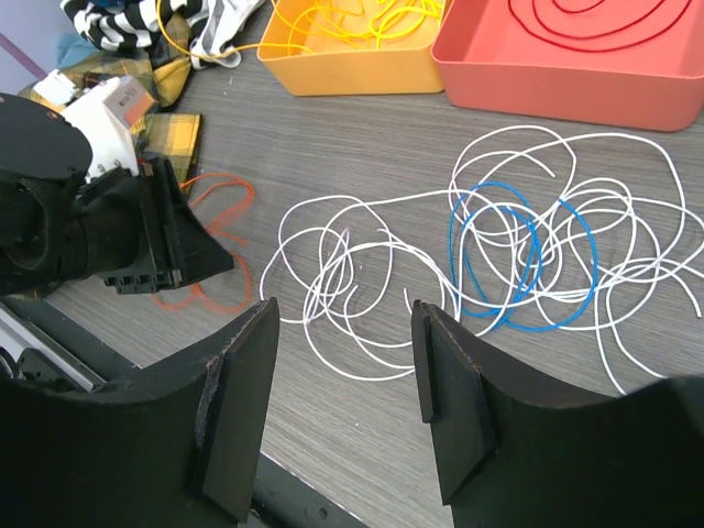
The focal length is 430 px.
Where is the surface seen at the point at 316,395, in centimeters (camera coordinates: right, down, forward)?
(-3.0, 10.6, 34.4)

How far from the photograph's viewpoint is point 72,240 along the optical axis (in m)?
0.261

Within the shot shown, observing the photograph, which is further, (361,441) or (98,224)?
(361,441)

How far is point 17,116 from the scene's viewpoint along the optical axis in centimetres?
20.5

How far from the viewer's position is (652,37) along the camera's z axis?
0.318 meters

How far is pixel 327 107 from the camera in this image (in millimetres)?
431

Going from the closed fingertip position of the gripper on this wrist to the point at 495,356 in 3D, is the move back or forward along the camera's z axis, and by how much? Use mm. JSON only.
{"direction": "back", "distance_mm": 54}

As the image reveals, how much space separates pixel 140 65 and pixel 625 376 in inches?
22.23

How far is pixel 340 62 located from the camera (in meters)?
0.375

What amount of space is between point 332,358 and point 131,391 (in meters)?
0.283

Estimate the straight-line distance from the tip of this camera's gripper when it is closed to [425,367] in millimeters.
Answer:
32

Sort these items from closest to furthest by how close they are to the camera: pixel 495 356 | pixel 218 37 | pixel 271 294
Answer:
pixel 495 356 → pixel 271 294 → pixel 218 37

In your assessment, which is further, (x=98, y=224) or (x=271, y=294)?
(x=271, y=294)

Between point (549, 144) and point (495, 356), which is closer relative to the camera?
point (495, 356)

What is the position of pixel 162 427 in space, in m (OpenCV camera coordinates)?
(-0.028, 0.024, 0.062)

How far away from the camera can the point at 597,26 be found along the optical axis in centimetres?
33.8

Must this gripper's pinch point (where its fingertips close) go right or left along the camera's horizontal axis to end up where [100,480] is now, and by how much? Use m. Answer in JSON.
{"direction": "left", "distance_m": 0.029}

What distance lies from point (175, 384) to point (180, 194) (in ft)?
0.941

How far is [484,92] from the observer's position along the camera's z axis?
0.331 metres

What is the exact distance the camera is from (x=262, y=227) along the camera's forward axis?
42.0cm

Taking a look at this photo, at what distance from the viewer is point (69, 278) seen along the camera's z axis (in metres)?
0.273

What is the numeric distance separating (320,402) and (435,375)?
0.237 metres

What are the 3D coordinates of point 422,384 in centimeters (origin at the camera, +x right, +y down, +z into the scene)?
(2.2, 3.9, 13.8)

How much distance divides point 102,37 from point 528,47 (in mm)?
495

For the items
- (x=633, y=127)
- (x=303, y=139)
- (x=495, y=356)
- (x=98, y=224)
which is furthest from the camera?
(x=303, y=139)

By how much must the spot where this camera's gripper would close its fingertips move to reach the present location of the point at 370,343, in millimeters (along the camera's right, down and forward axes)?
(16, 44, 186)

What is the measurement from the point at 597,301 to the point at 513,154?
129mm
